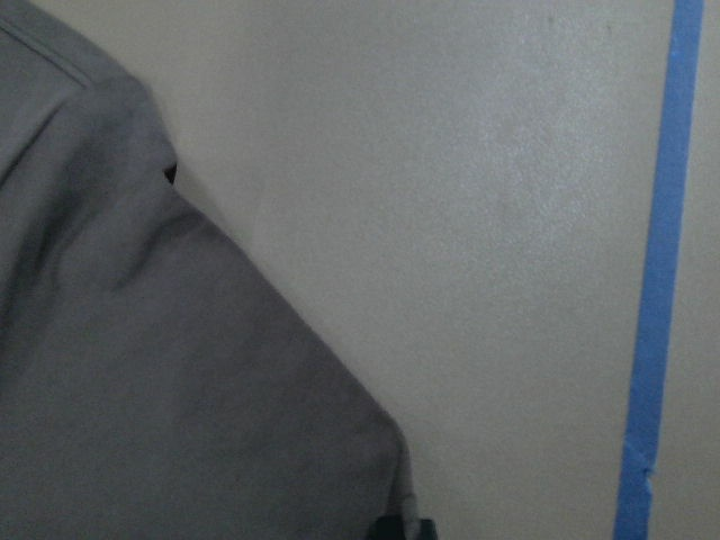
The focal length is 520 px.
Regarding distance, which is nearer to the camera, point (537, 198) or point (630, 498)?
point (630, 498)

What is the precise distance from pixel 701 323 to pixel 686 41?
0.112 metres

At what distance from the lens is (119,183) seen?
0.671ft

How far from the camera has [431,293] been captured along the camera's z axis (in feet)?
0.616

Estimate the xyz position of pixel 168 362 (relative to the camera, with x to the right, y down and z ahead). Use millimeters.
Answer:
(-71, 35, 191)

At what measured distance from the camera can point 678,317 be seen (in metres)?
0.180

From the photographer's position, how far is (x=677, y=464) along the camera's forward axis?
0.169 metres

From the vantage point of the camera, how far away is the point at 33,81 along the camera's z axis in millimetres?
216

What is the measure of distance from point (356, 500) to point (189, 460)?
5.9 cm

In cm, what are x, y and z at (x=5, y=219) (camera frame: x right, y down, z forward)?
(-13.5, -1.8, 19.7)

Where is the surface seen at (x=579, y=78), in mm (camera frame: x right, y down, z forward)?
(85, -74, 203)

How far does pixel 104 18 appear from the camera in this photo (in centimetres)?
22.5

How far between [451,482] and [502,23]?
0.177 metres

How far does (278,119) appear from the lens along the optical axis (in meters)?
0.208

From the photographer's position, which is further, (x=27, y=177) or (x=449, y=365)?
(x=27, y=177)

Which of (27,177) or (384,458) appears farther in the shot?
(27,177)

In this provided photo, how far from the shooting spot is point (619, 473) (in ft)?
0.558

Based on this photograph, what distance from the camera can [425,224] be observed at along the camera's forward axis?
19.4 cm

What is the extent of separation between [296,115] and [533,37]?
3.95 inches

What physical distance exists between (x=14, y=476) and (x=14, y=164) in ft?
0.385
